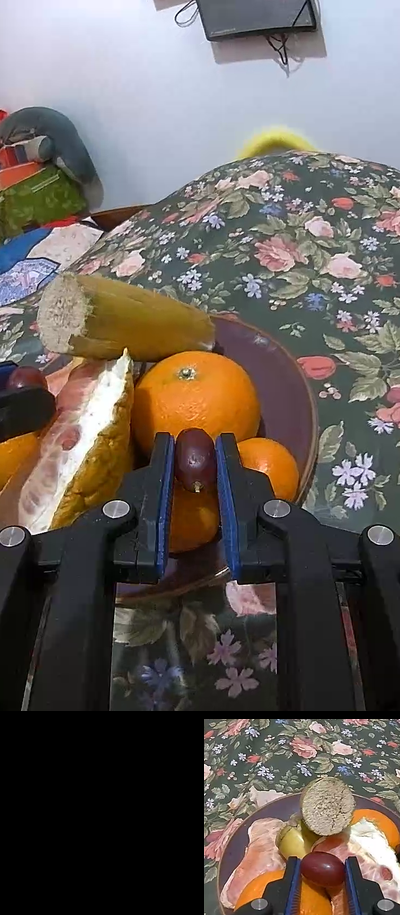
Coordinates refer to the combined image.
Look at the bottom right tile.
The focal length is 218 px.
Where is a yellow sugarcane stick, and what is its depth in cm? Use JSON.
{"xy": [327, 812], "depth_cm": 12.8}
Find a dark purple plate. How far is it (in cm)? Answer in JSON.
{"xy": [239, 835], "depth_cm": 20.1}
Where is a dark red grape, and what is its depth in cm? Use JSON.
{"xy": [323, 873], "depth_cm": 11.4}
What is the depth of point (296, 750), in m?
0.347
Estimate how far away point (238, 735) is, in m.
0.366
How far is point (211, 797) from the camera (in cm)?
28.2
